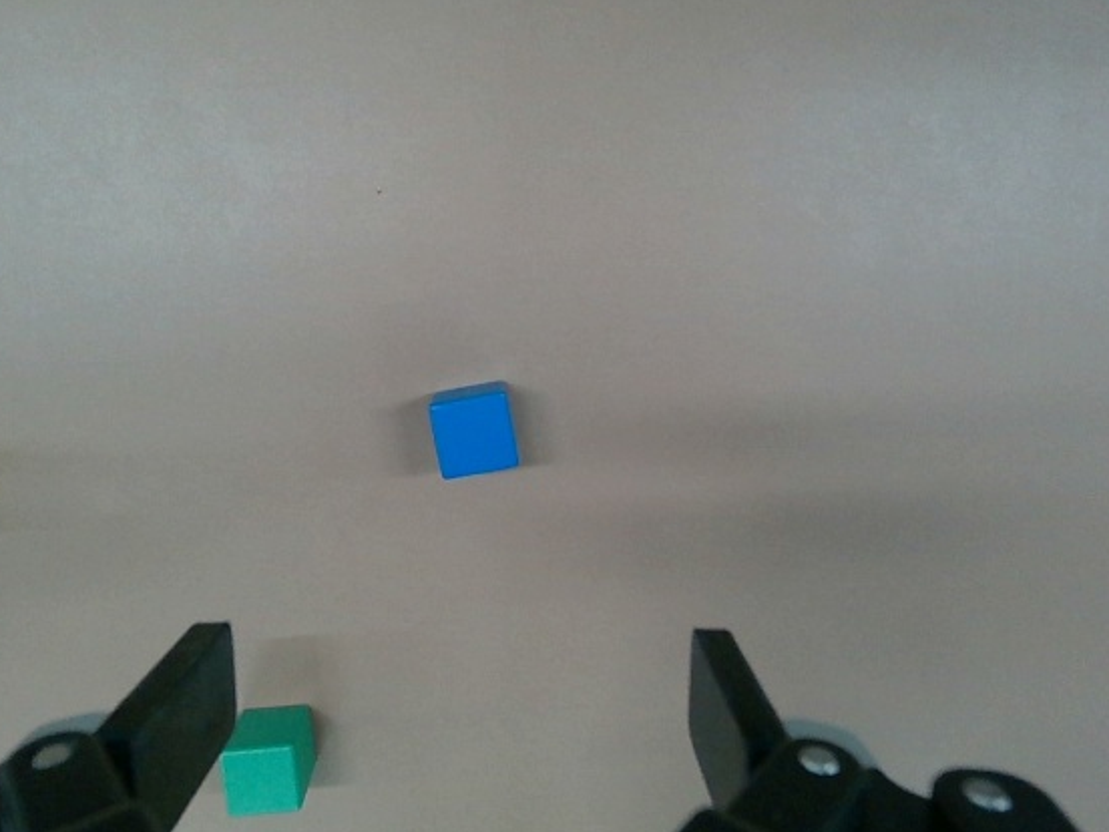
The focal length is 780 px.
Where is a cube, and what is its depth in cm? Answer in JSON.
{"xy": [268, 758], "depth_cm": 51.8}
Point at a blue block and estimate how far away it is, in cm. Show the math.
Location: (473, 431)
Opposite edges: (466, 389), (481, 474)
Apparent size = sqrt((481 - 466)**2 + (474 - 389)**2) = 86 px
Physical size ~ 5.5 cm
Distance from the camera = focal length * physical size / apparent size = 780 * 5.5 / 86 = 49.9 cm
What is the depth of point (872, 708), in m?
0.587
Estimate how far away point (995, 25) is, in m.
0.523
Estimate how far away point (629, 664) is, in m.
0.571
